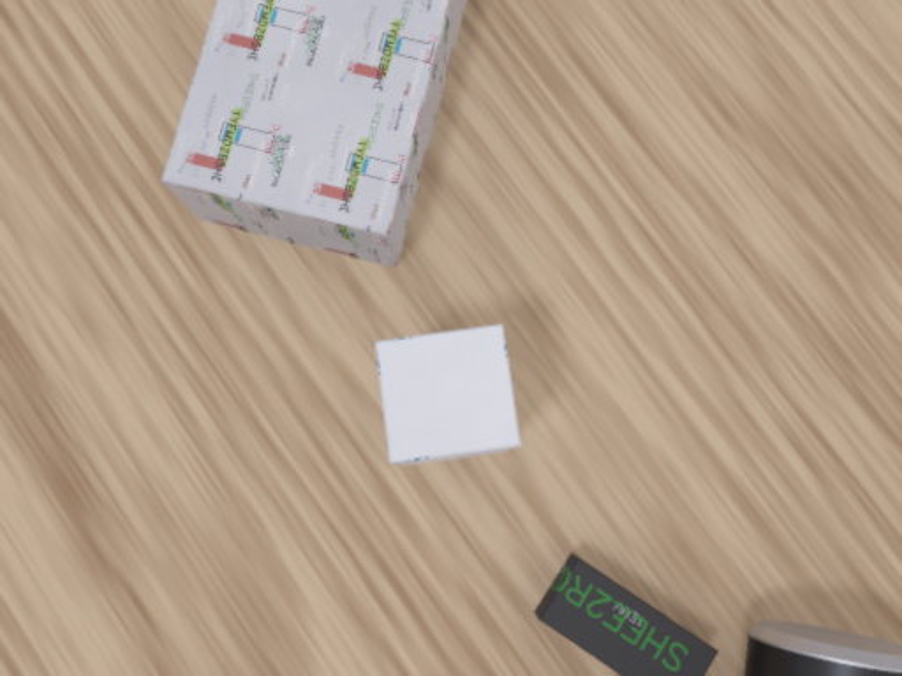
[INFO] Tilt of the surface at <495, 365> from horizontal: 0 deg
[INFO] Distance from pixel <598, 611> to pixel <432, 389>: 13 centimeters
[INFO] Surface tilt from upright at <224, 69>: 90 deg
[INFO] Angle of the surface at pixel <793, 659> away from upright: 40 deg
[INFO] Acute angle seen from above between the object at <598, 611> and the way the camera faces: 58 deg
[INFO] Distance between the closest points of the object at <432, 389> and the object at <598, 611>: 5 centimeters
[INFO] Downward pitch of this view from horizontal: 81 deg
